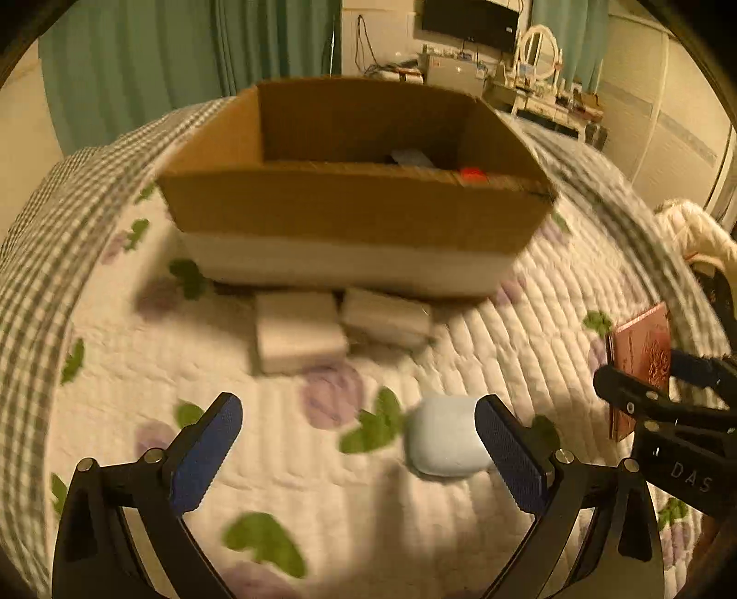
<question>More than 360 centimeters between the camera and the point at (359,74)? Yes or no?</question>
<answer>no</answer>
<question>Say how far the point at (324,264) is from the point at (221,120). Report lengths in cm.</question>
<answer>roughly 14.6 centimeters</answer>
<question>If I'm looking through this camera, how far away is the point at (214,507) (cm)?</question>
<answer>roughly 11.3 centimeters</answer>
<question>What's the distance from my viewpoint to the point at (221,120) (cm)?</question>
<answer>roughly 15.9 centimeters</answer>
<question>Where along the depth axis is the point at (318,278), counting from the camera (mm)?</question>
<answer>roughly 170 millimeters</answer>
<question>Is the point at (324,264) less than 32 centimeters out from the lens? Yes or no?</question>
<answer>yes</answer>
